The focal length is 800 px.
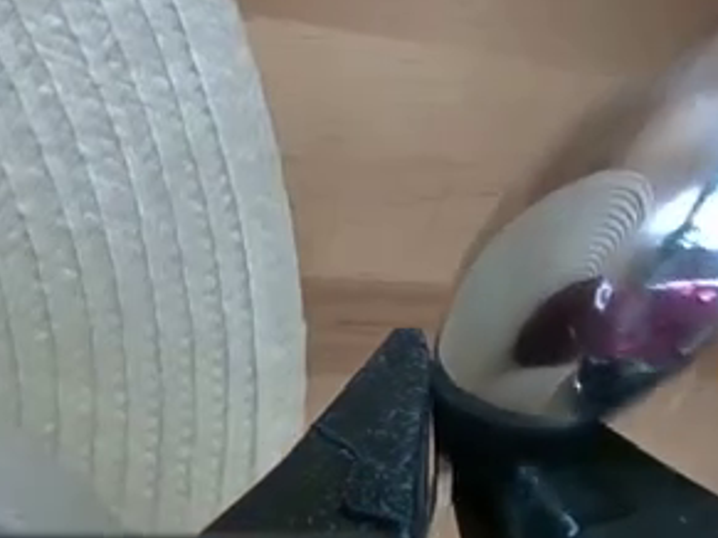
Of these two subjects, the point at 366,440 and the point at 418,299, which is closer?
the point at 366,440

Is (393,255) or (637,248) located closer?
(637,248)

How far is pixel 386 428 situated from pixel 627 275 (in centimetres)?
2.6

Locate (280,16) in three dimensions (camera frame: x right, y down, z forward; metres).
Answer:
(-0.013, -0.043, 0.135)

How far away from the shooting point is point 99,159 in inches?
5.10

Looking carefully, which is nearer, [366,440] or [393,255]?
[366,440]

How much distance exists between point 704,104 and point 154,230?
9.2 centimetres

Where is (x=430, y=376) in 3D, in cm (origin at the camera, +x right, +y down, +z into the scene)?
(0.8, 1.2, 8.9)

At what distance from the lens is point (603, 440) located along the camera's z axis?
0.07 meters

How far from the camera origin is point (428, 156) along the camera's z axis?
15.0cm

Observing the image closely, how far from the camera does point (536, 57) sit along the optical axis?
151 millimetres

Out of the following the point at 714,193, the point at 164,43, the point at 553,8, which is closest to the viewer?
the point at 714,193

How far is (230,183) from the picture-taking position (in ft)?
0.45

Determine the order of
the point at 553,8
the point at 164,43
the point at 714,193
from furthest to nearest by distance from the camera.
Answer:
1. the point at 553,8
2. the point at 164,43
3. the point at 714,193

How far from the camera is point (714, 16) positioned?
0.16m

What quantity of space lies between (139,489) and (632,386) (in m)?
0.10

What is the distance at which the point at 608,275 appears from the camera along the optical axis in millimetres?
69

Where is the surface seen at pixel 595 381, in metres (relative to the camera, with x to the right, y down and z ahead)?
(0.021, 0.010, 0.071)

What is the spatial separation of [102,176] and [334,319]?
49 mm

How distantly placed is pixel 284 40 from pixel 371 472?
0.09m

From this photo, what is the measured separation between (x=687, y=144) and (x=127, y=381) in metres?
0.10

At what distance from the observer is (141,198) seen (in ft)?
0.44

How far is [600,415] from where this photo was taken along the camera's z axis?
0.07m
